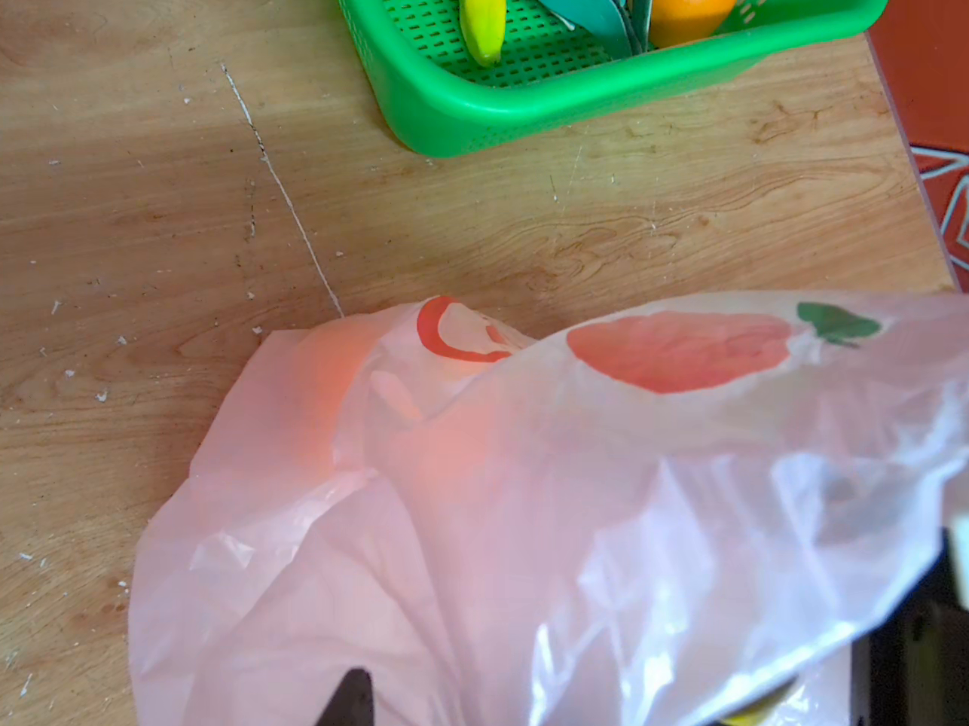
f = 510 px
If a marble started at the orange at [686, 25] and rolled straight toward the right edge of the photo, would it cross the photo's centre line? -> no
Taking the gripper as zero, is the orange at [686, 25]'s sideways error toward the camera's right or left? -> right
